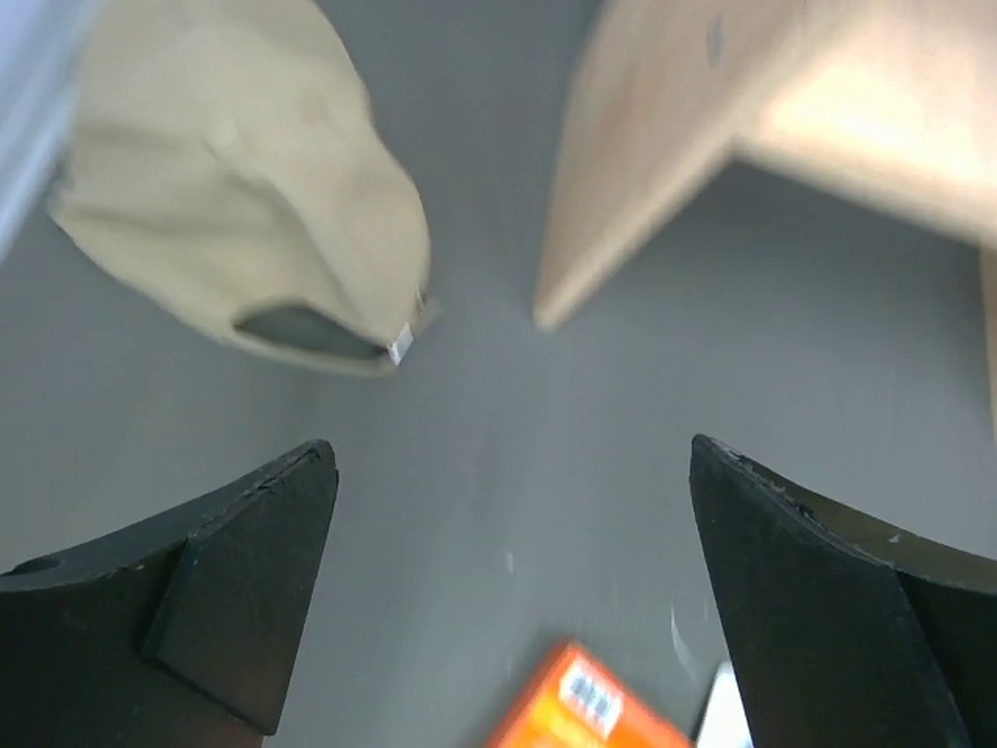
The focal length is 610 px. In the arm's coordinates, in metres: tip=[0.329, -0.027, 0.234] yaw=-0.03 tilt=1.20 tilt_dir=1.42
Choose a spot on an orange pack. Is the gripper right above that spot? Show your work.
Orange pack: pixel (572, 705)
Going straight down, the gripper lands at: (410, 521)
Offset right in the picture ≈ 0.088 m
Offset up in the picture ≈ -0.094 m
Picture right, in the arm's axes = (cos(yaw), sin(yaw)) = (cos(-0.03), sin(-0.03)) = (1.000, -0.030)
Picture up, in the arm's axes = (-sin(yaw), cos(yaw)) = (0.030, 1.000)
Move = offset right × picture right + offset up × picture up = 0.088 × (1.000, -0.030) + (-0.094) × (0.030, 1.000) = (0.085, -0.097) m
Goal = tip + move = (0.329, -0.027) + (0.085, -0.097) = (0.414, -0.124) m
Distance to move = √(0.085² + (-0.097)²) = 0.129 m
Lined up (within 0.02 m)? 0.129 ≥ 0.02, so no
